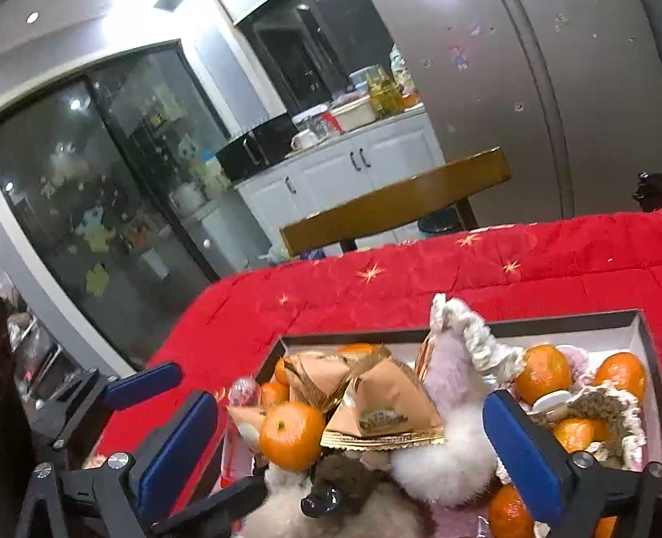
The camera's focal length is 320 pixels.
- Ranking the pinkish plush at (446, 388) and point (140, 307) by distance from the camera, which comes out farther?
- point (140, 307)
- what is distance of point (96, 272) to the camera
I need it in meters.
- about 1.307 m
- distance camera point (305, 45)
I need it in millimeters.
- about 1675 mm
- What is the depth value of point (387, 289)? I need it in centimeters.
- about 35.2 cm
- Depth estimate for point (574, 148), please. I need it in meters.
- about 0.753 m
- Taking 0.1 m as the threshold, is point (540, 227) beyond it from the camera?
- yes
